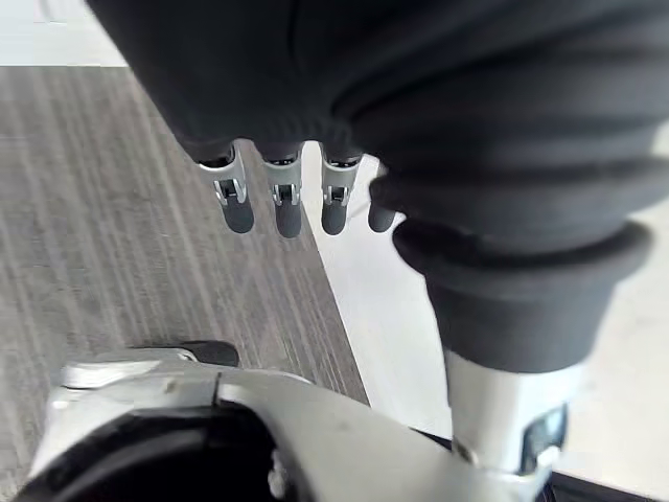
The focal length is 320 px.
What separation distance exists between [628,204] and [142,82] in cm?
10.2

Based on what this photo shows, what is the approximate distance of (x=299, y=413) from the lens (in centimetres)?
8.0

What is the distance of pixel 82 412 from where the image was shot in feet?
0.24

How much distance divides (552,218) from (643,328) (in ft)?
0.98

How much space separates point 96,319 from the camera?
51.0cm

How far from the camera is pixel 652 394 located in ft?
0.86

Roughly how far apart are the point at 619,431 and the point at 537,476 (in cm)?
33.1

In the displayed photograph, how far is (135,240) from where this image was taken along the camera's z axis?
0.56 m

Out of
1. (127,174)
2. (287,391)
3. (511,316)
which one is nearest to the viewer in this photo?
(511,316)

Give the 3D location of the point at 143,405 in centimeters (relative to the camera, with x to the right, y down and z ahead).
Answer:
(-4.8, 3.4, 7.5)

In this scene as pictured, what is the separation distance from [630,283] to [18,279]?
0.76m

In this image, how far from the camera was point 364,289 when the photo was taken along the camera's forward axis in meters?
0.62

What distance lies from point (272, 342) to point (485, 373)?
2.004 ft

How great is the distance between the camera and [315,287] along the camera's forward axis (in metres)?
0.70

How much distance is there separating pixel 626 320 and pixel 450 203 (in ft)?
1.00

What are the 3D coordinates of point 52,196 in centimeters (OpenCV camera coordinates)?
(-47.6, -10.6, 51.1)

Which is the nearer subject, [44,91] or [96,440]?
[96,440]

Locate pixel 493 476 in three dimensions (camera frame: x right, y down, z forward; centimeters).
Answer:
(3.3, 4.8, 7.1)

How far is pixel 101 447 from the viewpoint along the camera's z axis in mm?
68

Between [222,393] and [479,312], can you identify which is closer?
[479,312]

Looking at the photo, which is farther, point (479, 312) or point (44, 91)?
point (44, 91)

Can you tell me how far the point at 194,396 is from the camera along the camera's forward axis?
8.7cm

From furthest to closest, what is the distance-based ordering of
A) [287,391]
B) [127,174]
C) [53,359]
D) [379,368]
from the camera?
[379,368]
[127,174]
[53,359]
[287,391]
